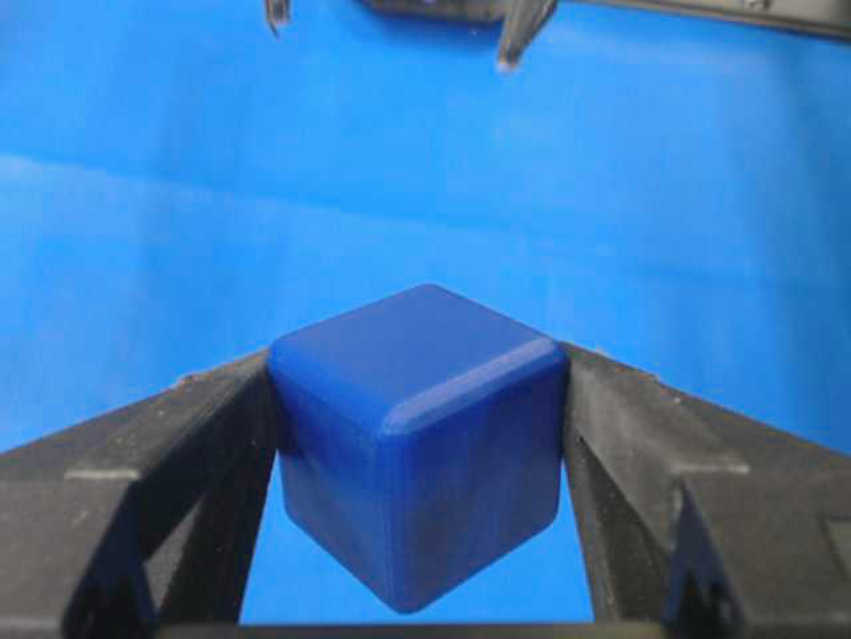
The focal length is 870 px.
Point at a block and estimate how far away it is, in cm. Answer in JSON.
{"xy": [414, 441], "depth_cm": 13.0}
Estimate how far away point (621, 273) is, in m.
0.528
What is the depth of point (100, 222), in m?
0.496
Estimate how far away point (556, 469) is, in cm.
15.6
